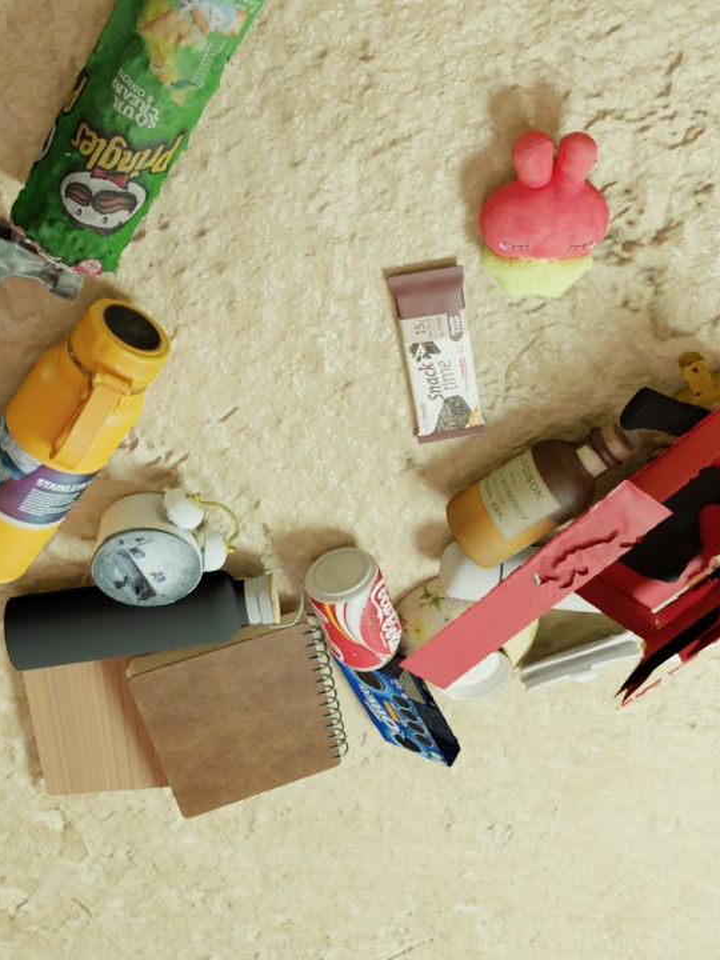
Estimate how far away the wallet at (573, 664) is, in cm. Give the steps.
Opposite edges: (521, 681), (642, 642)
Actual span across the view ≈ 12.0 cm
Span in pixels = √((642 − 521)² + (681 − 642)²) = 127 px
Focal length ≈ 1220 px
Distance from the camera = focal length × actual span ÷ span in pixels = 1220 × 12.0 ÷ 127 = 115.3 cm
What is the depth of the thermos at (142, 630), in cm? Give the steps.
Opposite edges: (4, 634), (279, 600)
Actual span across the view ≈ 22.9 cm
Span in pixels = √((279 − 4)² + (634 − 600)²) = 277 px
Distance from the camera = focal length × actual span ÷ span in pixels = 1220 × 22.9 ÷ 277 = 100.9 cm
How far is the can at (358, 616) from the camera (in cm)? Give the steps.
Opposite edges: (330, 551), (381, 668)
Actual span across the view ≈ 11.0 cm
Span in pixels = √((381 − 330)² + (668 − 551)²) = 128 px
Distance from the camera = focal length × actual span ÷ span in pixels = 1220 × 11.0 ÷ 128 = 104.8 cm
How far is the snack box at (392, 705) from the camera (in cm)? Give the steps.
Opposite edges: (338, 663), (453, 762)
Actual span across the view ≈ 14.1 cm
Span in pixels = √((453 − 338)² + (762 − 663)²) = 152 px
Distance from the camera = focal length × actual span ÷ span in pixels = 1220 × 14.1 ÷ 152 = 113.2 cm
